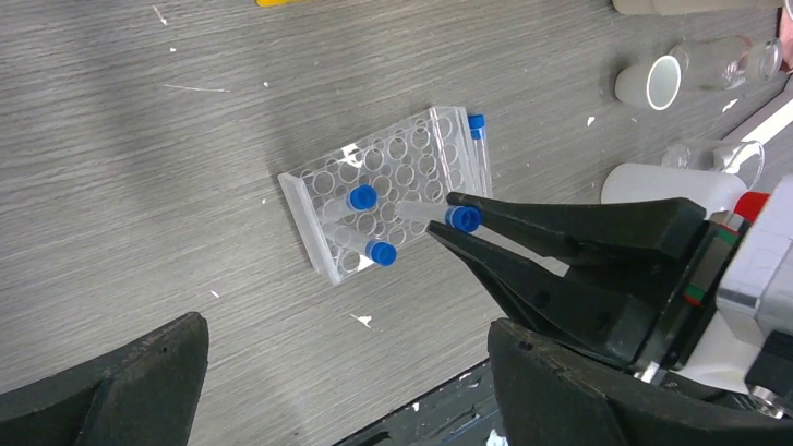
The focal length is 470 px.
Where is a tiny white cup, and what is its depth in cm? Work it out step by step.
Pixel: (648, 82)
Endpoints: (648, 60), (648, 107)
Apparent size = 107 - 60 = 47 px
Actual size: about 3.9 cm
Depth = focal length * actual size / apparent size = 470 * 3.9 / 47 = 39.0 cm
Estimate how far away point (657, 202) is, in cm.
17.6
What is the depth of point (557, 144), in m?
0.42
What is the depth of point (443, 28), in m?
0.34
